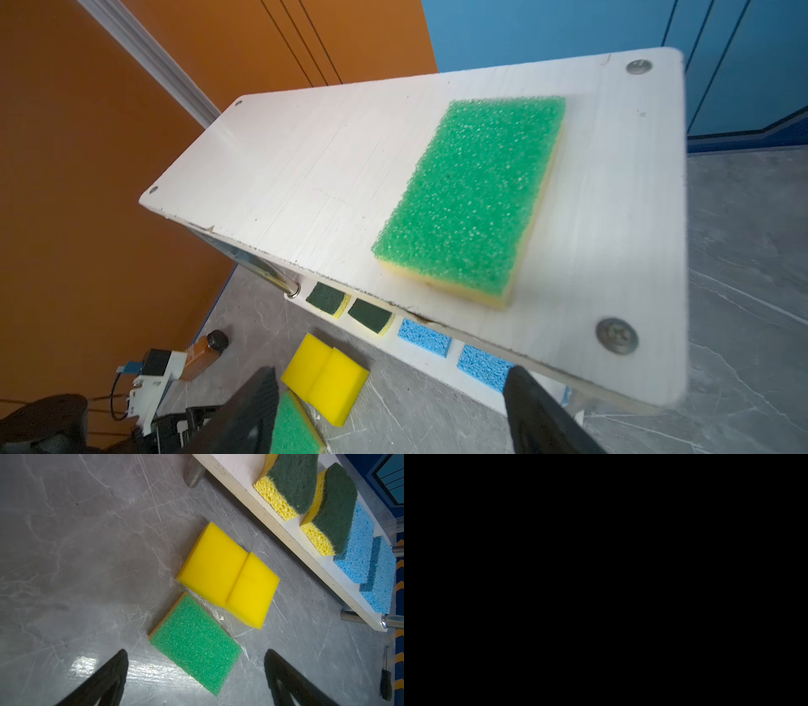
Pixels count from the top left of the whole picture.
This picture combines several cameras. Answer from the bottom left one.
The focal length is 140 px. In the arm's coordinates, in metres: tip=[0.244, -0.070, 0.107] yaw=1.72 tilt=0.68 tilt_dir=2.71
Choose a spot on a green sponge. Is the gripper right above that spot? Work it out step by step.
Green sponge: at (194, 645)
Going straight down, the gripper lands at: (168, 630)
Error right in the image: about 0.032 m
Error up in the image: about -0.021 m
Image right, in the arm's axes = (cos(yaw), sin(yaw)) = (cos(1.72), sin(1.72)) = (-0.149, 0.989)
Image up, in the arm's axes = (-sin(yaw), cos(yaw)) = (-0.989, -0.149)
Move = error right * image right + error up * image up = 0.032 * (-0.149, 0.989) + (-0.021) * (-0.989, -0.149) = (0.016, 0.035) m
Goal = tip + move = (0.244, -0.070) + (0.016, 0.035) = (0.260, -0.035) m
Distance to move = sqrt(0.016^2 + 0.035^2) = 0.038 m
Lined up (within 0.02 m)? 0.038 >= 0.02, so no
